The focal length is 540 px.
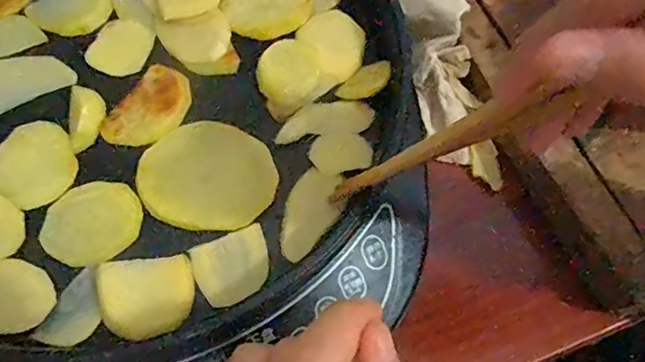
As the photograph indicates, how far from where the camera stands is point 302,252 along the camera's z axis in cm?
27.4

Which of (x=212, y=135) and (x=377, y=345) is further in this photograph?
(x=212, y=135)

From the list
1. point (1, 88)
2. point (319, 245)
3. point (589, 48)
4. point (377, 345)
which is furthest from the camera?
point (1, 88)

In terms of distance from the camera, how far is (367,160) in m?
0.30

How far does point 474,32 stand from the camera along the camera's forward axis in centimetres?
34.9

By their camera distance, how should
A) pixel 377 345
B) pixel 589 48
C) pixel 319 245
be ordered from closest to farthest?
pixel 589 48, pixel 377 345, pixel 319 245

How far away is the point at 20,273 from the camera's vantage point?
26.3 cm

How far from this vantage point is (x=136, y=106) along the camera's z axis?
11.97 inches

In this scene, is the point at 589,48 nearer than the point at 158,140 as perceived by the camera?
Yes

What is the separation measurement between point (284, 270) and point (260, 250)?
1.7 centimetres

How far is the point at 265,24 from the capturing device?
13.04 inches

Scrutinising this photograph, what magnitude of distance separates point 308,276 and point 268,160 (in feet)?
0.23

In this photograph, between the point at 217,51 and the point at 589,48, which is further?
the point at 217,51

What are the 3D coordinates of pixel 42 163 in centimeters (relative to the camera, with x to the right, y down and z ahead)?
(-14.8, -0.9, 28.6)

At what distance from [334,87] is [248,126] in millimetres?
55

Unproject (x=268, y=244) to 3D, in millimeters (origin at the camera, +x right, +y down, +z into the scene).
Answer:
(-28, 33, 278)

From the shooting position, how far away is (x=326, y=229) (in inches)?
10.98

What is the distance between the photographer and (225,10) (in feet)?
1.09

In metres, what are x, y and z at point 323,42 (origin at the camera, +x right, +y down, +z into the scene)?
(0.001, -0.084, 0.324)

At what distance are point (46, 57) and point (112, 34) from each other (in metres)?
0.04

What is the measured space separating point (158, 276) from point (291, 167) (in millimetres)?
88

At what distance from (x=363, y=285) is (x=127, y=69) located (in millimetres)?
184

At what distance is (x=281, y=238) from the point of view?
279 millimetres
